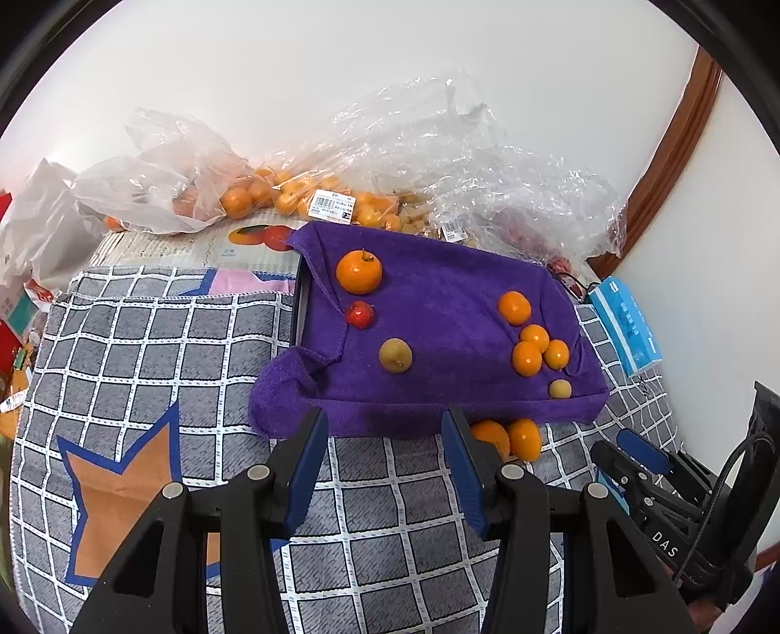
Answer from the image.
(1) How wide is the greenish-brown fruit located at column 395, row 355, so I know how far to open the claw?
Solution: Approx. 0.027 m.
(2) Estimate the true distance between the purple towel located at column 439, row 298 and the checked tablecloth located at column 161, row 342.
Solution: Approx. 0.280 m.
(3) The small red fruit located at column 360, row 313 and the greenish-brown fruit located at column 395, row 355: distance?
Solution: Approx. 0.049 m.
